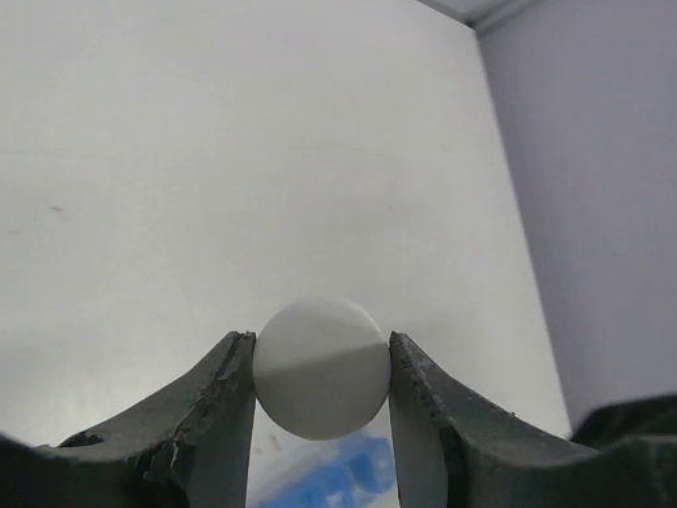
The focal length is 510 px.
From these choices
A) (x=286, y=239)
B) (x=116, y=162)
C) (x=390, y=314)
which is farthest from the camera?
(x=390, y=314)

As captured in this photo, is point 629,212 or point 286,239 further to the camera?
point 629,212

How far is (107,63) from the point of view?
347 mm

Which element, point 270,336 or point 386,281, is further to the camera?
point 386,281

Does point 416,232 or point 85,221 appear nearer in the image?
point 85,221

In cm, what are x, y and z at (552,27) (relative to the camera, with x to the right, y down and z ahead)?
(30.0, -31.6, 73.1)

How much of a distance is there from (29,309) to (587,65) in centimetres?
72.3

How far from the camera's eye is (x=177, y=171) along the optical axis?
14.35 inches

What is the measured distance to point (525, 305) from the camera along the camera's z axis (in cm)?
67.6

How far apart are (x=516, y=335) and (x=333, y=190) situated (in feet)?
1.07

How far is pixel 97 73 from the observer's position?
340 millimetres

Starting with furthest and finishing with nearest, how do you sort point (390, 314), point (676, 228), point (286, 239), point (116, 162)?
point (676, 228) → point (390, 314) → point (286, 239) → point (116, 162)

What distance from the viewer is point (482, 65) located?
761 mm

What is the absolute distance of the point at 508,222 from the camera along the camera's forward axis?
2.295 ft

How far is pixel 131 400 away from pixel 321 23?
0.40 m

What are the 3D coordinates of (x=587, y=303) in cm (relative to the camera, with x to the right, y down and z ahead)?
(34.9, 6.9, 71.4)

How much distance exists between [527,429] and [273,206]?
1.169 feet

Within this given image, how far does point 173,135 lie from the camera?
36.9cm

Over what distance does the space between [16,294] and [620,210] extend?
0.69 metres

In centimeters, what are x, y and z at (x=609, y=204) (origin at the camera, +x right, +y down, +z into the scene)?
(36.3, -6.5, 69.1)

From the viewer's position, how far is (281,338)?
0.14 meters

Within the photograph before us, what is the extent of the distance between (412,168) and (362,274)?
16.2cm

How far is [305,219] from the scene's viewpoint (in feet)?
1.44
